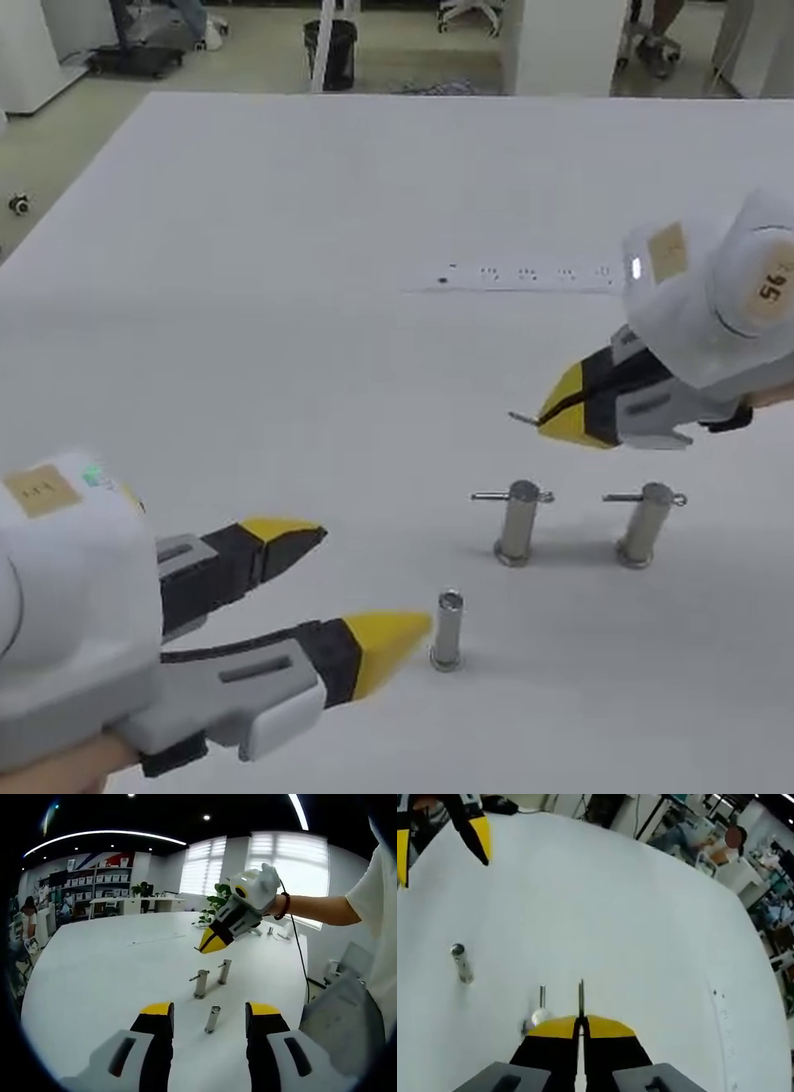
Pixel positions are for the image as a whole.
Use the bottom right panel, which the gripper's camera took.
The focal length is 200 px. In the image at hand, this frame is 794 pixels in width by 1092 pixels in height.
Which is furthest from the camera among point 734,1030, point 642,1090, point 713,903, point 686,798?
point 686,798

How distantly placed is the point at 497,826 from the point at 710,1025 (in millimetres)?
588

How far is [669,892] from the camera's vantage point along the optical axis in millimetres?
469

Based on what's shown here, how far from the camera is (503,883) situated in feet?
0.893

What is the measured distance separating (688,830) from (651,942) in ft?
6.381

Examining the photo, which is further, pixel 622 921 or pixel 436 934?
pixel 622 921

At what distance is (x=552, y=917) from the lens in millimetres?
280

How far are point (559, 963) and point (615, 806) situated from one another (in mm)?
761

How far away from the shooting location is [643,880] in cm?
44.3

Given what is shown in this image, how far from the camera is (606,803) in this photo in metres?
2.011

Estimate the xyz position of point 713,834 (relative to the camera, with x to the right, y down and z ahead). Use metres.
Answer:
(2.180, -1.859, 2.744)

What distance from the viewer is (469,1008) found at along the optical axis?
173 mm

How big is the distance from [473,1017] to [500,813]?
1.475 feet

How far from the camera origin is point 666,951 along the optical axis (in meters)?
0.347

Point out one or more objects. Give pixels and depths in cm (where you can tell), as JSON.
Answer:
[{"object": "bare pin", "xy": [461, 962], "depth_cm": 14.9}, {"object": "thin cotter pin", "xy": [581, 998]}]

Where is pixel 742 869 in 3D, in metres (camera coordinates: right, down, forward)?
(2.364, -1.082, 2.390)

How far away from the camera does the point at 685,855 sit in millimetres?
1816

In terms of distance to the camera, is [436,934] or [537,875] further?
[537,875]
